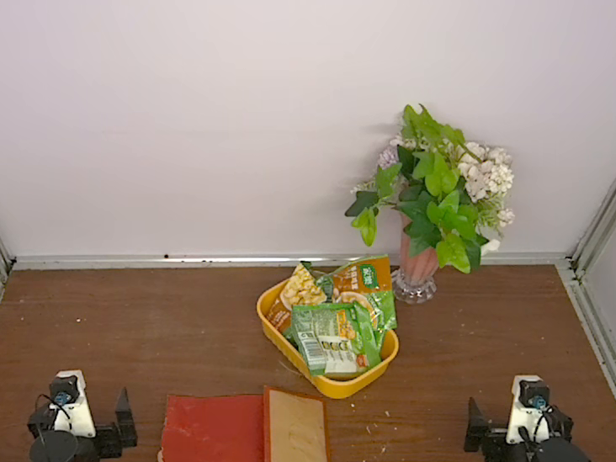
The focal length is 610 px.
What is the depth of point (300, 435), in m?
0.96
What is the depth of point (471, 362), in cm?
109.8
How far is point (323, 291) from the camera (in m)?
1.06
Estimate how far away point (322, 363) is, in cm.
98.5
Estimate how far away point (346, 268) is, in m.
1.07
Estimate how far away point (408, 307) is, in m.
1.17
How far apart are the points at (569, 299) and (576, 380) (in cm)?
19.6
